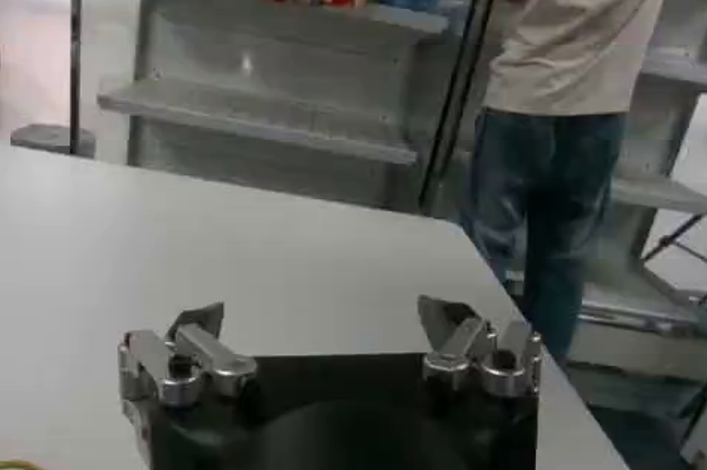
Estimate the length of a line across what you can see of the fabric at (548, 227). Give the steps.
Real size ≈ 32.0 cm
Opposite edges: (467, 209), (593, 237)
Apparent size = sqrt((593 - 467)^2 + (237 - 209)^2) = 129 px
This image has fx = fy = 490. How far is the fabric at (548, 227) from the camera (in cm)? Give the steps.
Distance = focal length * real size / apparent size = 490 * 32.0 / 129 = 121.6 cm
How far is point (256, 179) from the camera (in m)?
1.77
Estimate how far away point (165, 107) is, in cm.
137.8
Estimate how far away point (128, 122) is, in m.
1.72
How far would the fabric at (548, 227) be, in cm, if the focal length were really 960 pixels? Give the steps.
Distance = focal length * real size / apparent size = 960 * 32.0 / 129 = 238.1 cm
